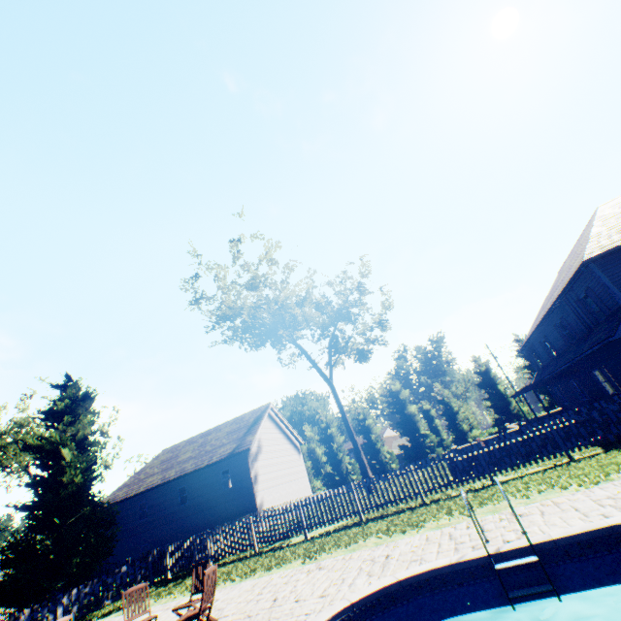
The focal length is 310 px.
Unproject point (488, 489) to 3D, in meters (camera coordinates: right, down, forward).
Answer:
(5.86, 5.90, 10.23)

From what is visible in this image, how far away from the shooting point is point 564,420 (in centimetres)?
1112

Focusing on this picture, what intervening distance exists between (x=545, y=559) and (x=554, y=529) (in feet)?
2.13

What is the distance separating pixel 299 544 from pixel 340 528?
171cm

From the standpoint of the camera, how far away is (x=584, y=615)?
4641 millimetres

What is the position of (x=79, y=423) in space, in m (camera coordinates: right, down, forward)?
(-13.54, 6.62, 18.17)

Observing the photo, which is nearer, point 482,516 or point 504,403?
point 482,516

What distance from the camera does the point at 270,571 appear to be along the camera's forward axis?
388 inches

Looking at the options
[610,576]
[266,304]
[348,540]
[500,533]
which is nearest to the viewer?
[610,576]

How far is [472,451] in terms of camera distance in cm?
1194

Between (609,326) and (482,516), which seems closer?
(482,516)

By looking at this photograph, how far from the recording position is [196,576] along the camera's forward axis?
7.24 meters

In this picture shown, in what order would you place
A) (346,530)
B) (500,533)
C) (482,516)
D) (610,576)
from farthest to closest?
(346,530)
(482,516)
(500,533)
(610,576)

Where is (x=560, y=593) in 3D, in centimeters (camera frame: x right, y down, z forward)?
(387, 438, 481)

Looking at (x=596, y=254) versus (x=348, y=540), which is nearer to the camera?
(x=348, y=540)

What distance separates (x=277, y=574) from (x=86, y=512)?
14.1 meters

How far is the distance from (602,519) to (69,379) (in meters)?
25.4

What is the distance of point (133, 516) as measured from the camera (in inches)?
1177

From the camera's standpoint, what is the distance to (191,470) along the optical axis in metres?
28.6

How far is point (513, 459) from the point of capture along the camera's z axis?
11.3m

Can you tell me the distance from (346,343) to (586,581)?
21.2 meters

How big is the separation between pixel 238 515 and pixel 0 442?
24924 mm

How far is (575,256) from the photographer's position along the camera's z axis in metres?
18.9
